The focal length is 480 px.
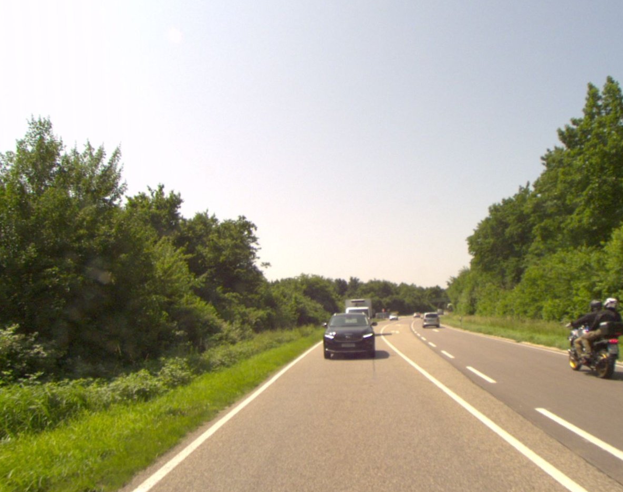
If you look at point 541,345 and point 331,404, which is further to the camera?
point 541,345

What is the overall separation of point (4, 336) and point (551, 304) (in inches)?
1167

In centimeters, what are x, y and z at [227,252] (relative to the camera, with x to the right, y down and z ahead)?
(-711, 80, 4236)

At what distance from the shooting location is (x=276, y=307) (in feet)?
158

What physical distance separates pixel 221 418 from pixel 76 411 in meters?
2.27

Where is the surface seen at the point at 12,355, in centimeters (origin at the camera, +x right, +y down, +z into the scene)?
(-641, 239, 1045)

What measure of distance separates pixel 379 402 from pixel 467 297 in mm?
67326

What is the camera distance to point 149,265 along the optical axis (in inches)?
706

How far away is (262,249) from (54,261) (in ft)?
118

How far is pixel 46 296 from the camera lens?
13011mm

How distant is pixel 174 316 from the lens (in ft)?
66.3

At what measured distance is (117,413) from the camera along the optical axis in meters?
8.15

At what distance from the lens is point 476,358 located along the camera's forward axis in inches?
610

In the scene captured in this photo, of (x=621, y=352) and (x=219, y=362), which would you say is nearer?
(x=621, y=352)

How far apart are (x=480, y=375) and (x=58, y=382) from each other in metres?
10.3

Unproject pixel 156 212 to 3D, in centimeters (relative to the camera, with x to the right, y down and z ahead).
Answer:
(-1043, -206, 3415)

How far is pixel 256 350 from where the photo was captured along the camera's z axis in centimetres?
2141

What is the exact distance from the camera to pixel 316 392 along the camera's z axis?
10.2m

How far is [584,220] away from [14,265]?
3399 centimetres

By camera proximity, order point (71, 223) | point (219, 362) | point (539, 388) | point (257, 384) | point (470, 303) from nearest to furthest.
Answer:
point (539, 388)
point (257, 384)
point (71, 223)
point (219, 362)
point (470, 303)

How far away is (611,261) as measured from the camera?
21.4 meters

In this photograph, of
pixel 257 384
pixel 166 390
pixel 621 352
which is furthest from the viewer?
pixel 257 384

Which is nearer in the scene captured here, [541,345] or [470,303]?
[541,345]
